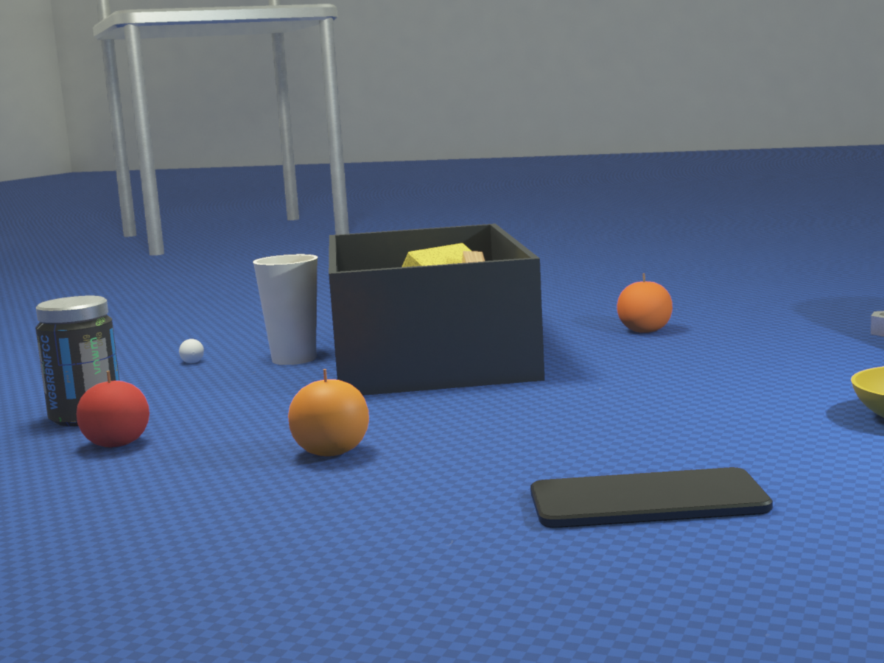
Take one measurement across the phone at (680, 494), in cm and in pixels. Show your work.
True size ≈ 15.3 cm
Edges: (534, 504), (763, 489)
Size in the image = √((763 - 534)² + (504 - 489)²) = 229 px
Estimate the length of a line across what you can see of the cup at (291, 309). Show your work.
True size ≈ 5.7 cm
Edges: (262, 309), (316, 309)
Size in the image = 316 - 262 = 54 px
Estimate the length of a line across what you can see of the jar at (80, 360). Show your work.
True size ≈ 6.6 cm
Edges: (40, 366), (115, 355)
Size in the image = √((115 - 40)² + (366 - 355)²) = 76 px
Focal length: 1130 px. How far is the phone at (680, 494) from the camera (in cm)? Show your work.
Distance from the camera = focal length · true size / size in the image = 1130 · 15.3 / 229 = 75.5 cm
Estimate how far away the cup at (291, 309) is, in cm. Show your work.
Distance from the camera = focal length · true size / size in the image = 1130 · 5.7 / 54 = 119.3 cm
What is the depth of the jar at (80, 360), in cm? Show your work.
Distance from the camera = focal length · true size / size in the image = 1130 · 6.6 / 76 = 98.1 cm
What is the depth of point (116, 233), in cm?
262.8
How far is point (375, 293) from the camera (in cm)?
106.6
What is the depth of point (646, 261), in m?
1.777
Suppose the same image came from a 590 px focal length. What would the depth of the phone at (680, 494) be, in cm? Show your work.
Distance from the camera = focal length · true size / size in the image = 590 · 15.3 / 229 = 39.4 cm
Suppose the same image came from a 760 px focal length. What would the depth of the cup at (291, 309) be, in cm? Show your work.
Distance from the camera = focal length · true size / size in the image = 760 · 5.7 / 54 = 80.2 cm
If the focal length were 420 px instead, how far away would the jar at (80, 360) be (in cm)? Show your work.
Distance from the camera = focal length · true size / size in the image = 420 · 6.6 / 76 = 36.5 cm
